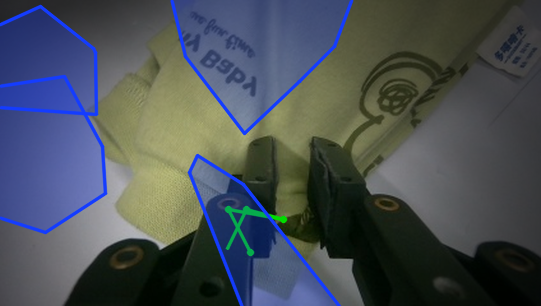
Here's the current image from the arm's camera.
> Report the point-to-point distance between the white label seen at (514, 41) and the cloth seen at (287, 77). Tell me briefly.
10.0cm or so.
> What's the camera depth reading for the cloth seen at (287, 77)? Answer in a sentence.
That's 9.8cm.
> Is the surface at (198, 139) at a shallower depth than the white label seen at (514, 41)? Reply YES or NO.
YES
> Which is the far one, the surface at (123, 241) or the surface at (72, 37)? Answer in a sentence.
The surface at (72, 37) is the farther one.
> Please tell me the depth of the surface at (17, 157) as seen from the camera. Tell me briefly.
Roughly 14.7cm.
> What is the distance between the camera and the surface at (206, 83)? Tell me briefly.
Roughly 9.6cm from the viewpoint.
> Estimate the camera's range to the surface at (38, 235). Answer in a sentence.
It's about 13.3cm away.
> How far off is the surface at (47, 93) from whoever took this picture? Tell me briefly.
15.3cm.
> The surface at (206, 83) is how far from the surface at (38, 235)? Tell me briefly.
Looks like 11.6cm.
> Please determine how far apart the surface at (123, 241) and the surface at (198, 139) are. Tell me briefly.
Close to 4.3cm.
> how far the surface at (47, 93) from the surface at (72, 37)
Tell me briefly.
Roughly 3.6cm.
